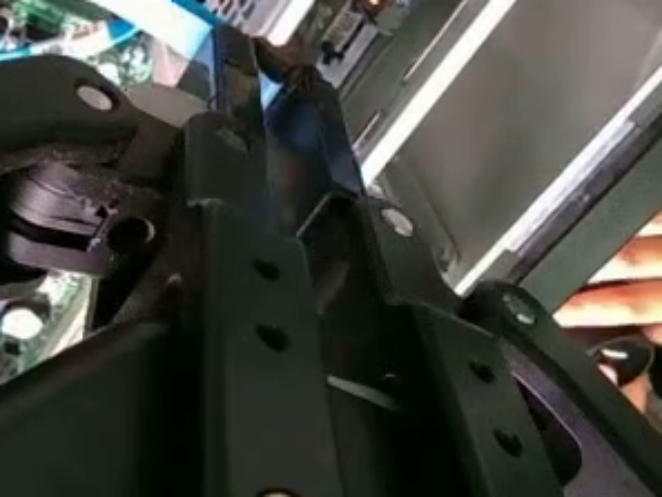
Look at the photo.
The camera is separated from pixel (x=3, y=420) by 70 millimetres.
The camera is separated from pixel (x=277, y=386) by 79 millimetres.
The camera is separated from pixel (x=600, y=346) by 499 millimetres.
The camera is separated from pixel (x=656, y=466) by 108 millimetres.
